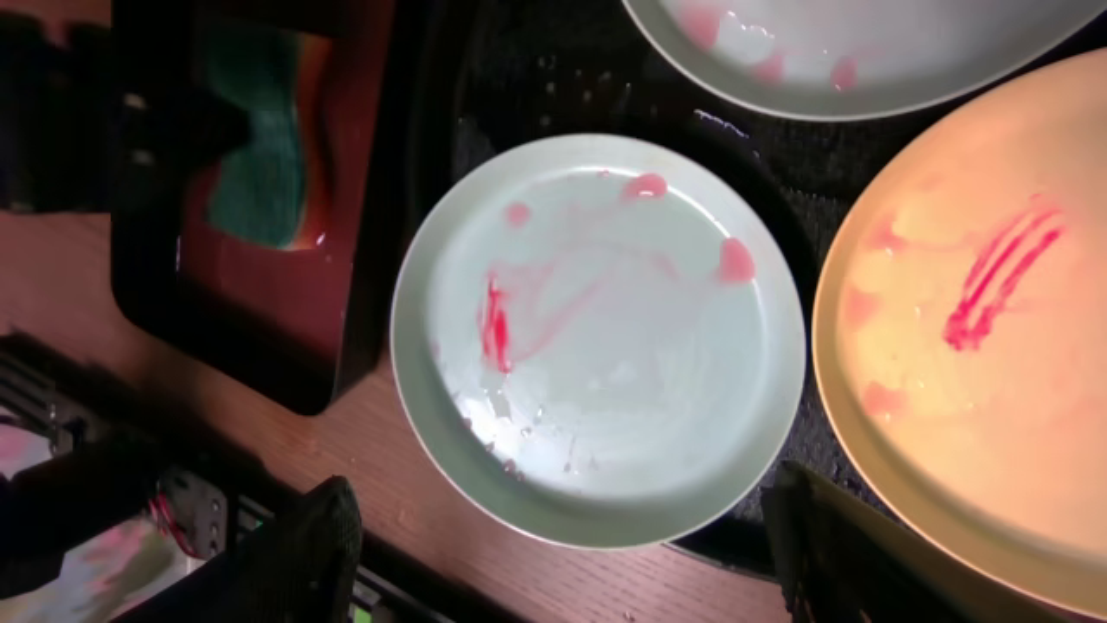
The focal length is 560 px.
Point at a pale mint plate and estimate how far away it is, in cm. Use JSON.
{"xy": [597, 319], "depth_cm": 26.6}
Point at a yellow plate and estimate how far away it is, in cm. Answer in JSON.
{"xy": [966, 398], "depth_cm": 21.9}
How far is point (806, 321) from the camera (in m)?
0.24
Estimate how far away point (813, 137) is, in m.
0.22
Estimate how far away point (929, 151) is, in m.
0.20
